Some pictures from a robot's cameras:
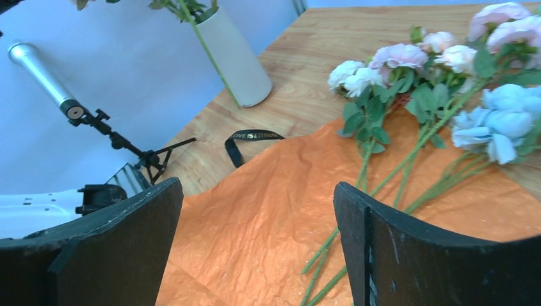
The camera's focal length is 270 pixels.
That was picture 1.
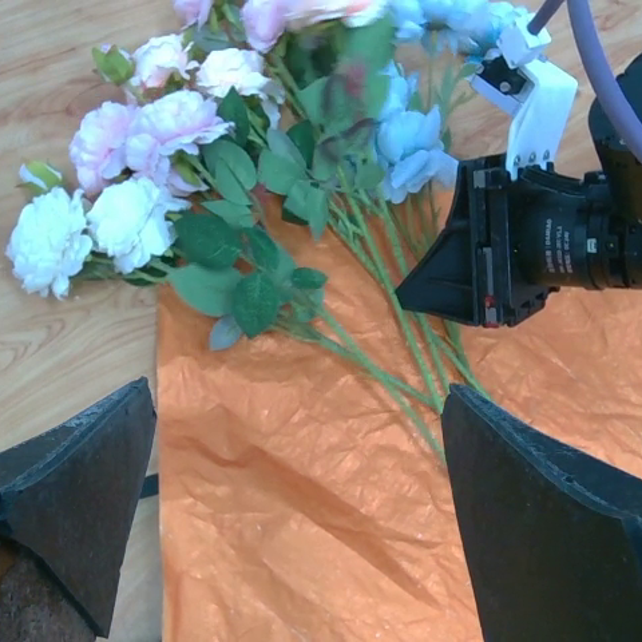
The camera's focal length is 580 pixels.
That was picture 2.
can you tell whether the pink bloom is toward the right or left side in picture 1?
right

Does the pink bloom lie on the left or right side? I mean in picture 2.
left

